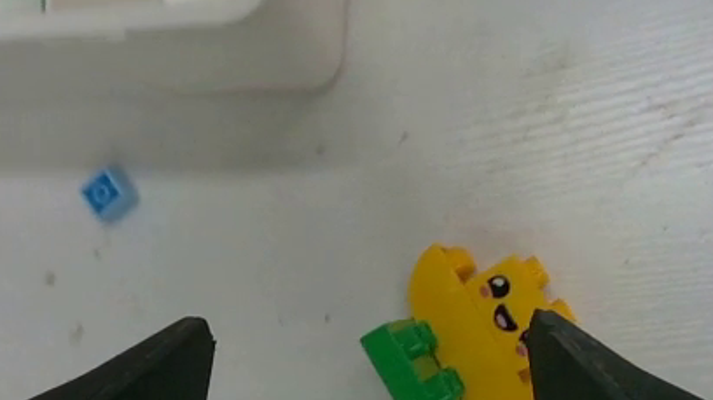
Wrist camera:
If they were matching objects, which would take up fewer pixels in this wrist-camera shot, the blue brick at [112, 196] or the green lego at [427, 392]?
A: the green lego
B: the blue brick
B
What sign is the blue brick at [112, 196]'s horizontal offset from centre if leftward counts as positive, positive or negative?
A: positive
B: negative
A
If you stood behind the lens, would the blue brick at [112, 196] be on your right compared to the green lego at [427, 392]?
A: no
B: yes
A
